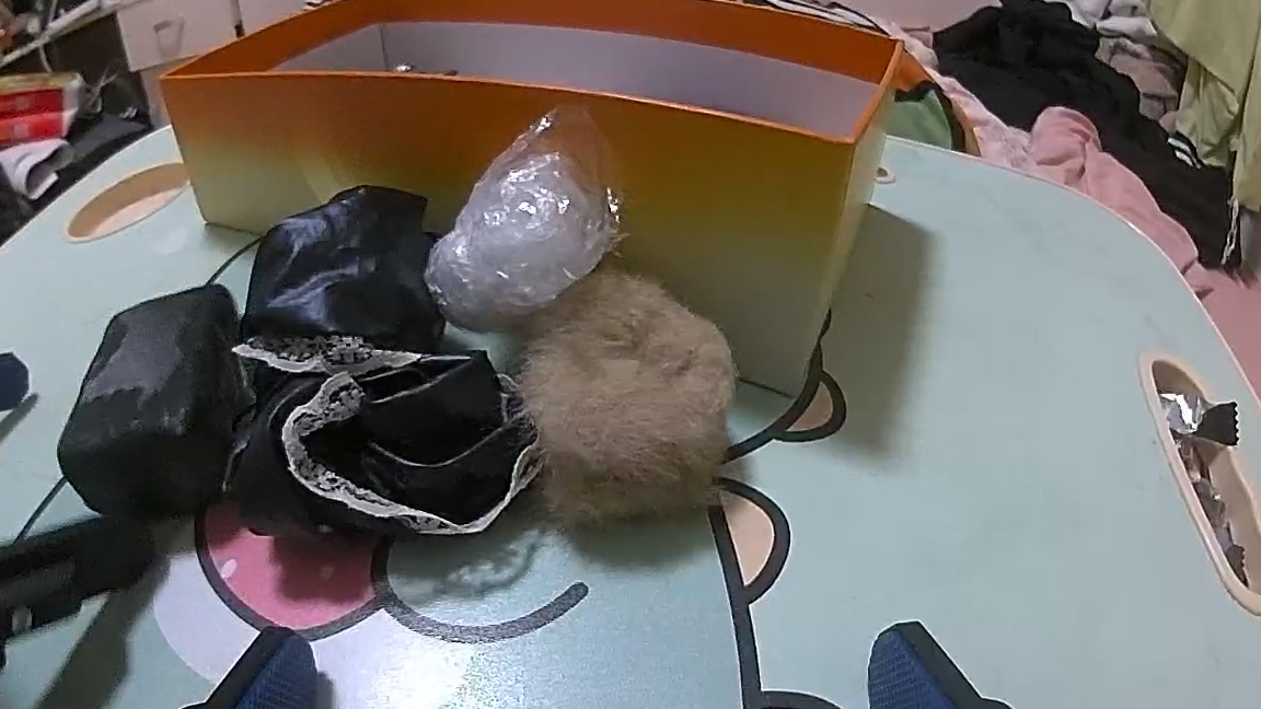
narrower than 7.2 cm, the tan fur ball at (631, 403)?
Yes.
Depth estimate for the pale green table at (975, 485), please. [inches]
5.7 in.
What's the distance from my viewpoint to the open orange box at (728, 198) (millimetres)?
133 mm.
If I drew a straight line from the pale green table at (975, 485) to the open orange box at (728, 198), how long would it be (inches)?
3.5 in.
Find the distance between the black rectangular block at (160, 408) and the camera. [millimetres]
121 mm.
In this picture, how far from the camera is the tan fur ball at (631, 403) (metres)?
0.125 m.
